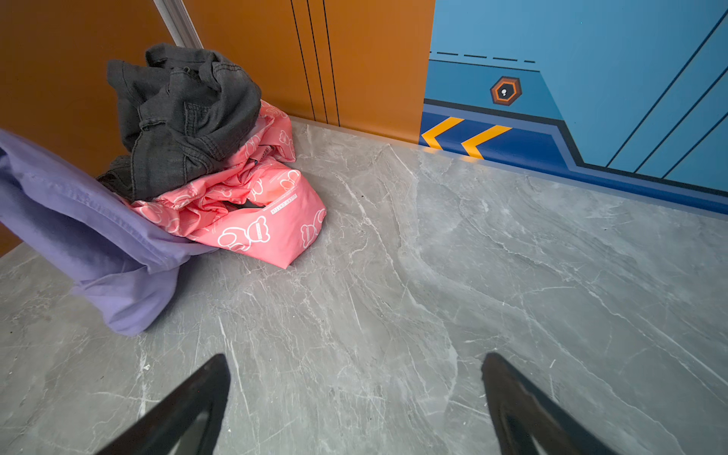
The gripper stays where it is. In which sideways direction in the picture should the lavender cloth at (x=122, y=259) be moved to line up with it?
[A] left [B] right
[B] right
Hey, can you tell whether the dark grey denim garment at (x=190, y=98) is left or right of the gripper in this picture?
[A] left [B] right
[A] left
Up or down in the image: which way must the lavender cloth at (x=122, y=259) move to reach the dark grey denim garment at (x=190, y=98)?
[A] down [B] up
[B] up
